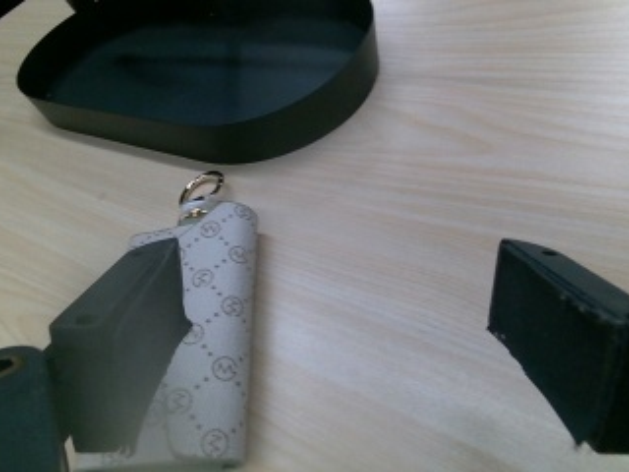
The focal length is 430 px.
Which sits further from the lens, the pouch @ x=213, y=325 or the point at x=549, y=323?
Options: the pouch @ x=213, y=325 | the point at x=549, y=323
the pouch @ x=213, y=325
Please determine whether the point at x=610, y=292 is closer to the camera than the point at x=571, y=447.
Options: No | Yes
Yes
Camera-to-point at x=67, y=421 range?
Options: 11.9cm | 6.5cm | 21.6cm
6.5cm
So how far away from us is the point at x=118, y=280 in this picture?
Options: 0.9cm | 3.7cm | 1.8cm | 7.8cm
7.8cm
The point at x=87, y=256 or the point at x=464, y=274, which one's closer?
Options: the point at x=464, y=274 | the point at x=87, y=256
the point at x=464, y=274
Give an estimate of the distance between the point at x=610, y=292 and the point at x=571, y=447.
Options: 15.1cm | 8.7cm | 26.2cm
8.7cm
